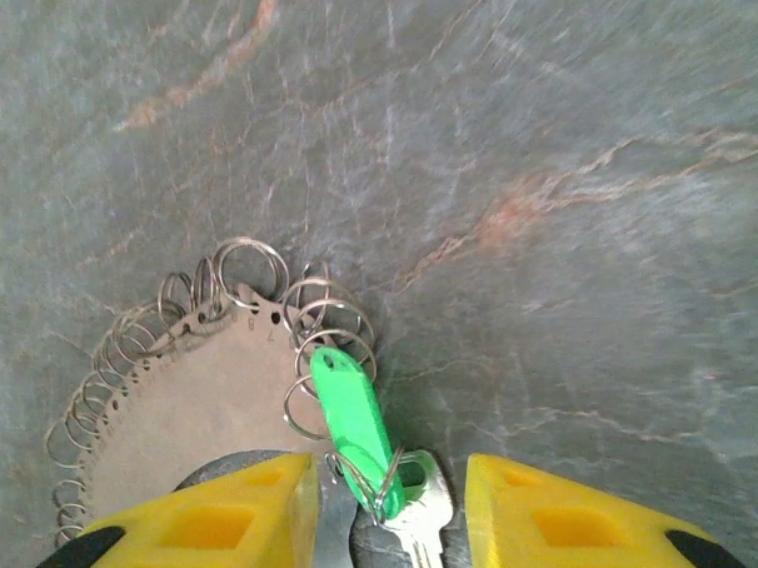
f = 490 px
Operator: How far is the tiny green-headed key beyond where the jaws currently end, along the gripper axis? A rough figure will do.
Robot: 3cm
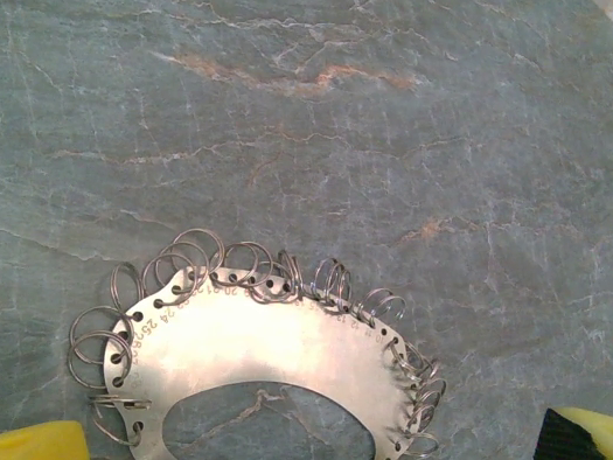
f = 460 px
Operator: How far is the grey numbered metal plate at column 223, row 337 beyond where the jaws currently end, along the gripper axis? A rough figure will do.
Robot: 10cm
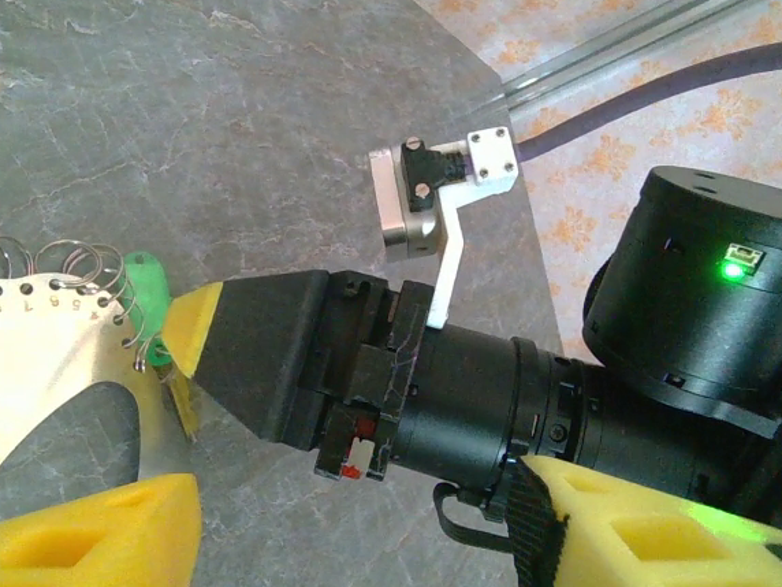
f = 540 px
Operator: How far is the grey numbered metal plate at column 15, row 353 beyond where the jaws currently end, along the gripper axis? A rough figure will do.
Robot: 9cm
